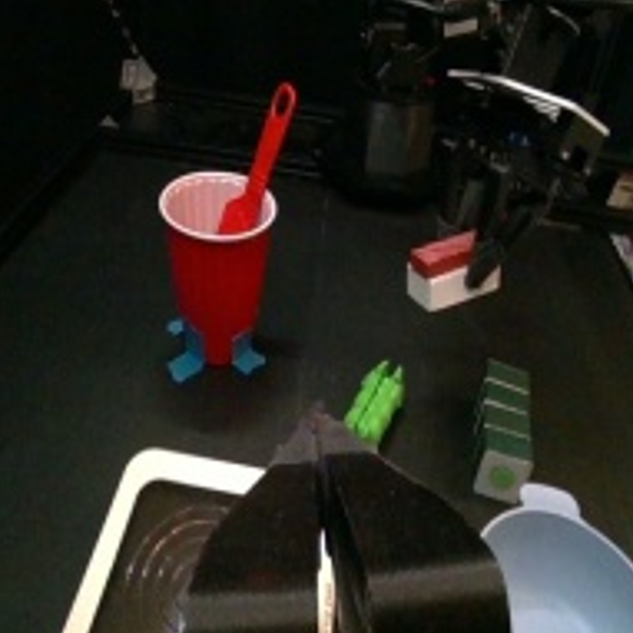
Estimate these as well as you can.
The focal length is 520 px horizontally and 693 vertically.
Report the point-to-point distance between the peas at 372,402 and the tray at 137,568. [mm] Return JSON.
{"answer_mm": 215}

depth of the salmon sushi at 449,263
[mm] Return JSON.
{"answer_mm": 399}

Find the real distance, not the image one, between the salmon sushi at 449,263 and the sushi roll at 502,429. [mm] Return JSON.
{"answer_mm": 111}

